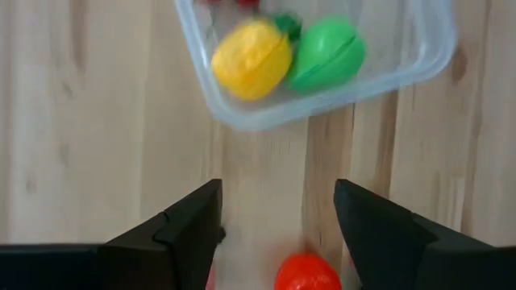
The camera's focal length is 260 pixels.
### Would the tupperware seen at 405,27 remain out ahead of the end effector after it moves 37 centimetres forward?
No.

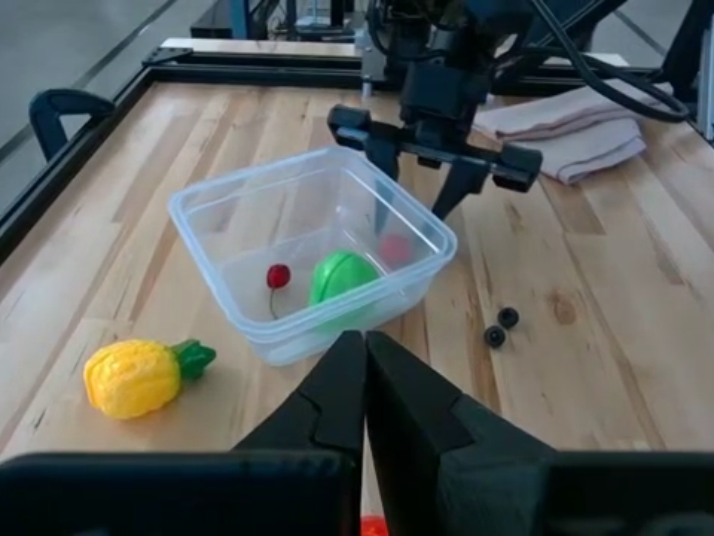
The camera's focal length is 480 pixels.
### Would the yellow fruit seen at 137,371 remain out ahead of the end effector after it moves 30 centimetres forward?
No.

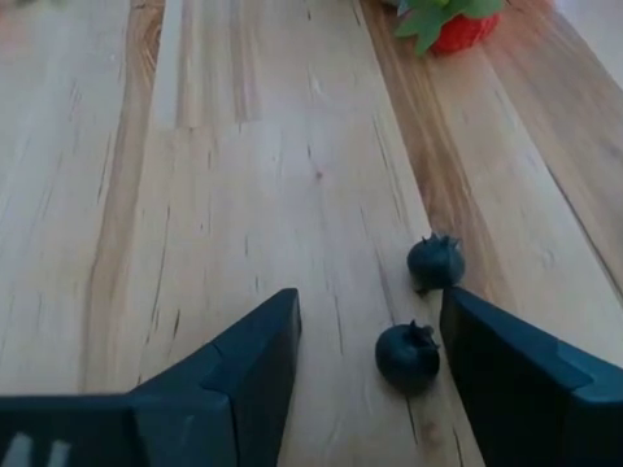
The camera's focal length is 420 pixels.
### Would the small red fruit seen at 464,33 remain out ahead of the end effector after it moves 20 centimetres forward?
No.

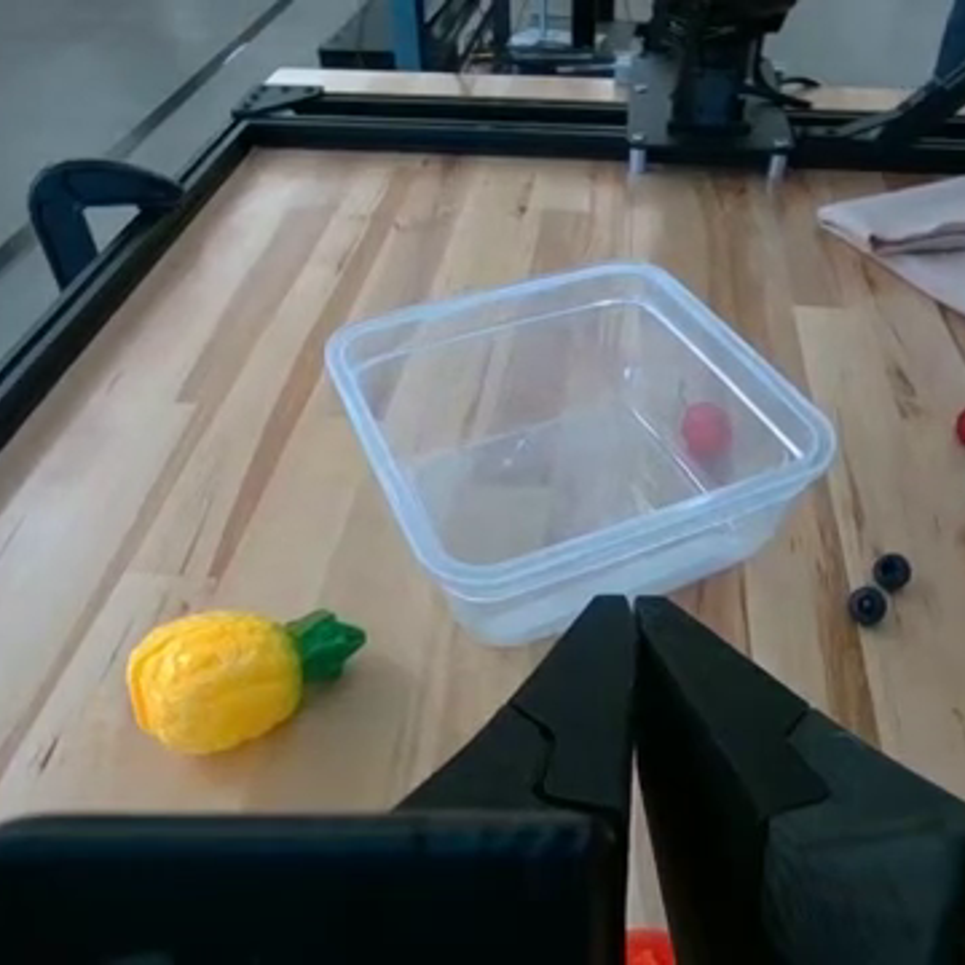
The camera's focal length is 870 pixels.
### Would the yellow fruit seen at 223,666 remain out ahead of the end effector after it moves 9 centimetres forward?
Yes.

